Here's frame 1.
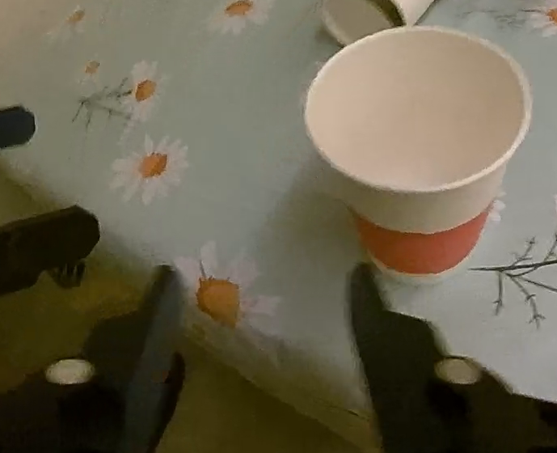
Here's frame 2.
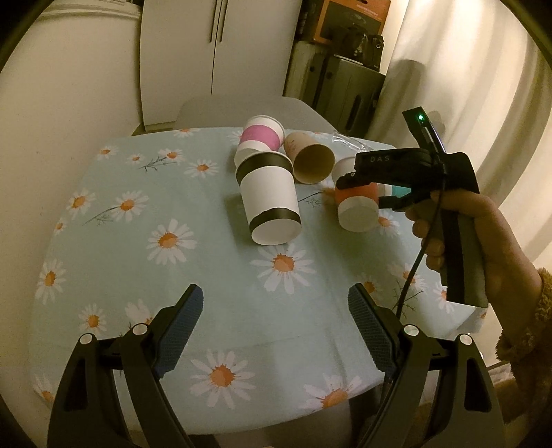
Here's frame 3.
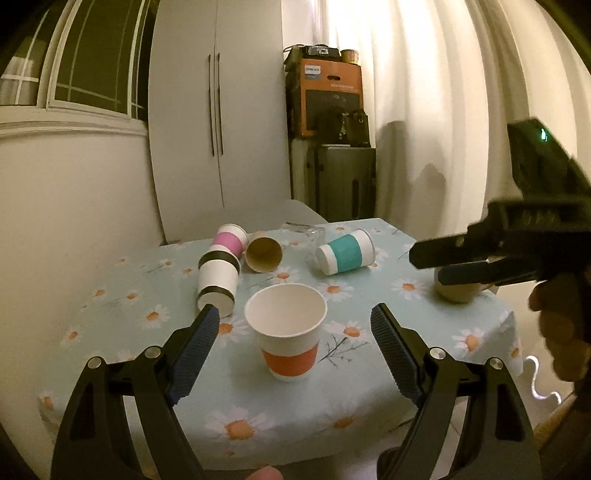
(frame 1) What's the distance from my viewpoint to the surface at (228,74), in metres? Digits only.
0.321

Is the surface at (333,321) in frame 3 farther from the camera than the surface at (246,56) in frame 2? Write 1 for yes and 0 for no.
0

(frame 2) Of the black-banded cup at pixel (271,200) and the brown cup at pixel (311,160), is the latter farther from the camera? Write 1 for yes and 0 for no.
1

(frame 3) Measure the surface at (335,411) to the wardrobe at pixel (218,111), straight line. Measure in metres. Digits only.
1.649

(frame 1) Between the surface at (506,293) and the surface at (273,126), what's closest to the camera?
surface at (506,293)

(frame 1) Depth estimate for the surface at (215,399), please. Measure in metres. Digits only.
0.630

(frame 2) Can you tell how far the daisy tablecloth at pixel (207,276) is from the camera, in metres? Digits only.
0.204

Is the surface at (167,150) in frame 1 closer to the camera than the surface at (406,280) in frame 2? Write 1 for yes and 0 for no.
0

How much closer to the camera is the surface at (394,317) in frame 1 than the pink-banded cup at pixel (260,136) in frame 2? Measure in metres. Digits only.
0.192

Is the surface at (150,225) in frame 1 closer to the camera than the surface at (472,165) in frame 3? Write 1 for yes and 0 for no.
1

